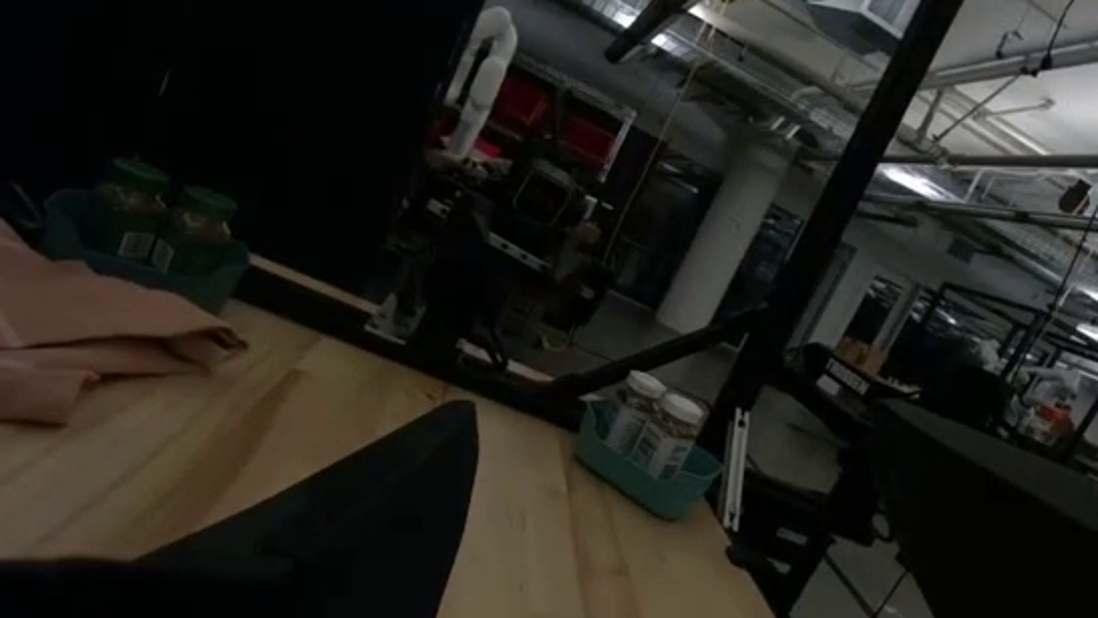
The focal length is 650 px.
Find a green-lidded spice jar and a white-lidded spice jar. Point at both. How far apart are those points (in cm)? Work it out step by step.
Green-lidded spice jar: pixel (194, 242), depth ≈ 60.4 cm
White-lidded spice jar: pixel (640, 395), depth ≈ 70.6 cm
Gap across the image ≈ 44.7 cm
Depth gap = 70.6 - 60.4 = 10.2 cm
Total distance = √(gap across the image² + depth gap²) = √(44.7² + 10.2²) = 45.8 cm
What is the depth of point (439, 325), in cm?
75.3
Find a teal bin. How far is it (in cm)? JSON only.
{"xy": [666, 496], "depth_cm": 66.8}
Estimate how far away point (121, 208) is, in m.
0.566
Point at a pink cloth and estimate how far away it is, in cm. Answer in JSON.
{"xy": [73, 325], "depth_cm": 45.1}
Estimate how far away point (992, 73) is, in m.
3.457
